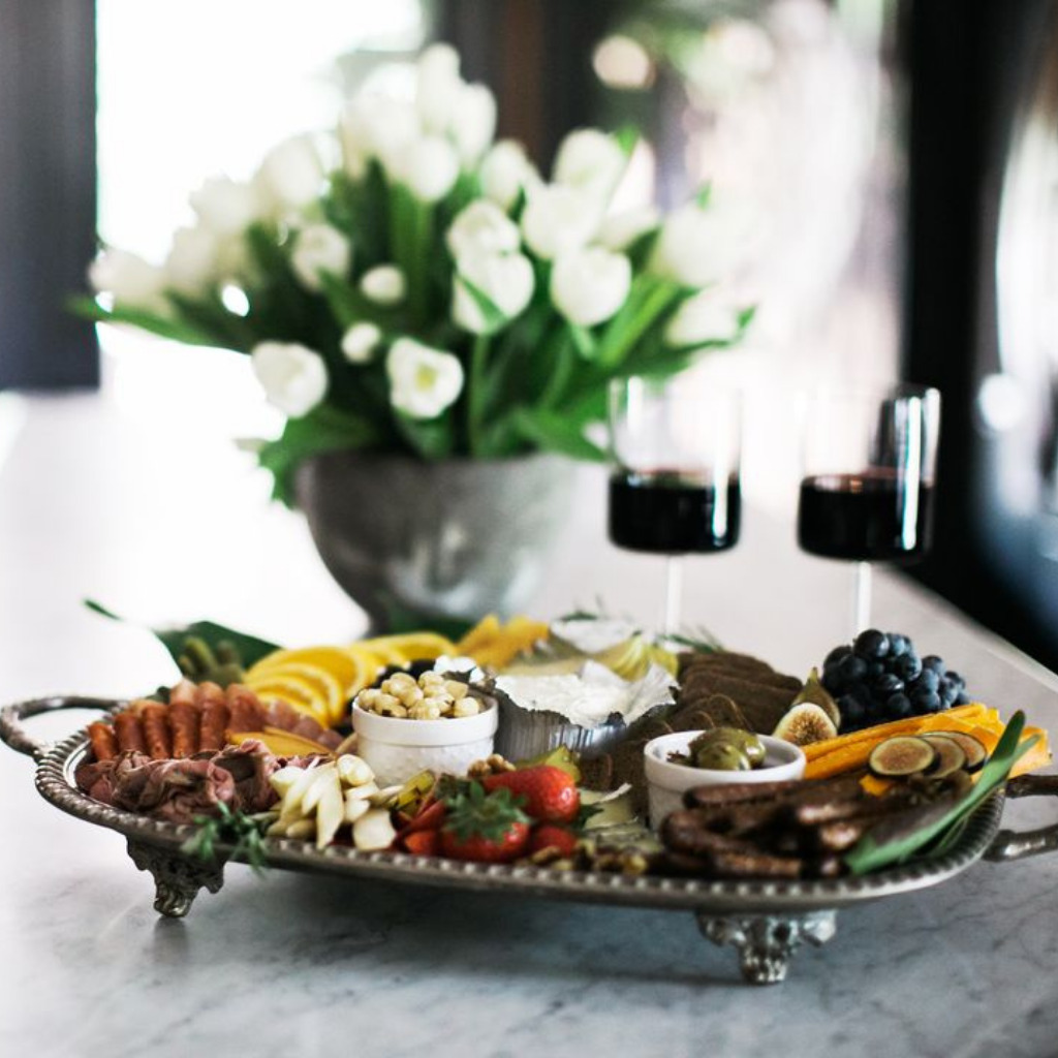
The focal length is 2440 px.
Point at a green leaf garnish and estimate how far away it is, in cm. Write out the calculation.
Position in the image: (950, 819)
Edges: (851, 872), (1038, 737)
Size in pixels = √((1038 - 851)² + (872 - 737)²) = 231 px
Actual size ≈ 10.7 cm
Depth = focal length · actual size / size in pixels = 2440 · 10.7 / 231 = 113.0 cm
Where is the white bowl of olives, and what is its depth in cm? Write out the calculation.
Position in the image: (713, 764)
Edges: (648, 777), (800, 749)
Size in pixels = √((800 - 648)² + (777 - 749)²) = 155 px
Actual size ≈ 7.5 cm
Depth = focal length · actual size / size in pixels = 2440 · 7.5 / 155 = 118.1 cm
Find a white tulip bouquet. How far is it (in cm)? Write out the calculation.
Position in the image: (431, 282)
Edges: (92, 277), (748, 309)
Size in pixels = √((748 - 92)² + (309 - 277)²) = 657 px
Actual size ≈ 46.2 cm
Depth = focal length · actual size / size in pixels = 2440 · 46.2 / 657 = 171.6 cm
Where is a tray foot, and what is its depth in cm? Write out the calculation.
Position in the image: (767, 939)
Edges: (706, 936), (833, 935)
Size in pixels = √((833 - 706)² + (936 - 935)²) = 127 px
Actual size ≈ 5.8 cm
Depth = focal length · actual size / size in pixels = 2440 · 5.8 / 127 = 111.4 cm
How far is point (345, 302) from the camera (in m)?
1.676
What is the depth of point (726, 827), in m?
1.118
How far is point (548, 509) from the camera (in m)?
1.749
